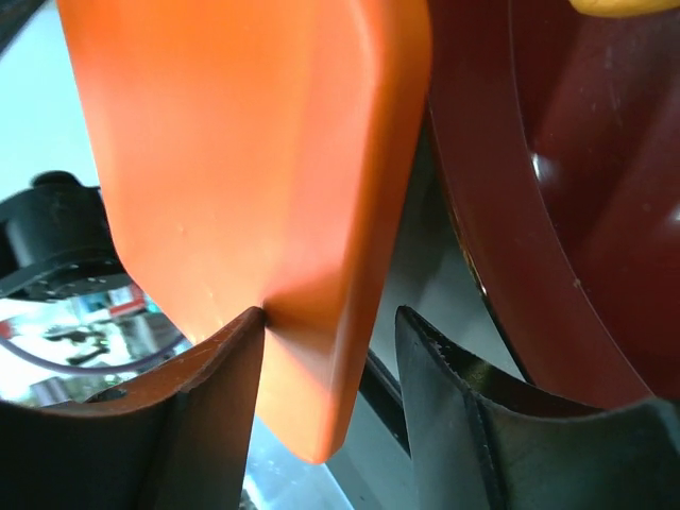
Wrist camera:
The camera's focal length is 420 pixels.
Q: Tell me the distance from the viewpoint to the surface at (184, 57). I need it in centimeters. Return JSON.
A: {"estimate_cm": 13.0}
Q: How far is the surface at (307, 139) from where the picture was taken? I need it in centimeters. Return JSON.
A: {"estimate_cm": 10.2}
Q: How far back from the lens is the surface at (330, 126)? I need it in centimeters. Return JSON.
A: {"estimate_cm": 9.4}
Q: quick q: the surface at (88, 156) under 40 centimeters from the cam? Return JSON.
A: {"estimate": false}
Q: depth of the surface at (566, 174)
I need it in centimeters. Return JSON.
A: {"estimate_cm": 10.3}
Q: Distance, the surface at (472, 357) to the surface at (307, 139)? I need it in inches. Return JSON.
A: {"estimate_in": 2.6}
